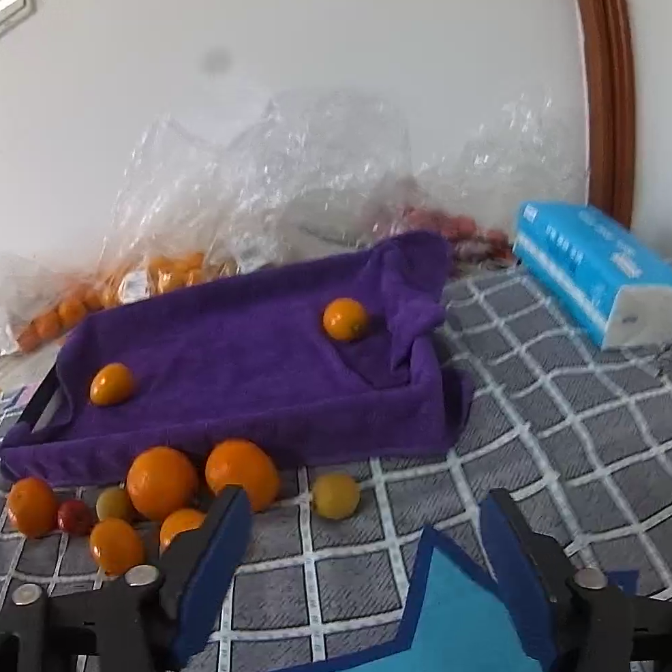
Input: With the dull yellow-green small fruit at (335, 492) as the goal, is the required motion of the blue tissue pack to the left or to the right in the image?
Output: left
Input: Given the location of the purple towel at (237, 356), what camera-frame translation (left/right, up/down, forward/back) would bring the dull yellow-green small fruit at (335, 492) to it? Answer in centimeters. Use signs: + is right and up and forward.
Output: (-8.8, 7.6, 12.6)
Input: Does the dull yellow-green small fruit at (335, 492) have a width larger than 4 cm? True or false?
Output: False
